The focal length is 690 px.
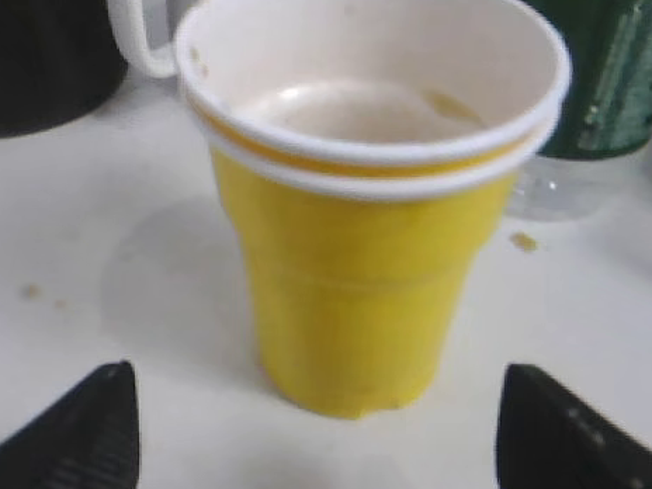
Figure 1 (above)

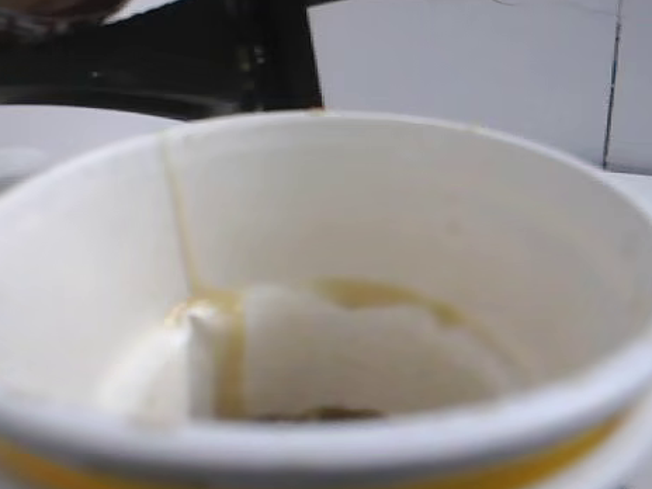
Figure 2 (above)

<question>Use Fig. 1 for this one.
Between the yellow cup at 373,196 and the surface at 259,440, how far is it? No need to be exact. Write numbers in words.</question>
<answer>Seventy-seven millimetres.</answer>
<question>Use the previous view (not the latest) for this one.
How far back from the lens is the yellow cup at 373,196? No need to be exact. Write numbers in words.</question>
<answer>One hundred nine millimetres.</answer>
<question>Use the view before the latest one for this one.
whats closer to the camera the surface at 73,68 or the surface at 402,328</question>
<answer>The surface at 402,328.</answer>
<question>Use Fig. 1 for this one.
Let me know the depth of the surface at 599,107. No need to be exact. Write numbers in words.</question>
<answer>One hundred ninety-three millimetres.</answer>
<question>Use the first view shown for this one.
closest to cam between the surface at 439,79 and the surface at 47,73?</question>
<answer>The surface at 439,79.</answer>
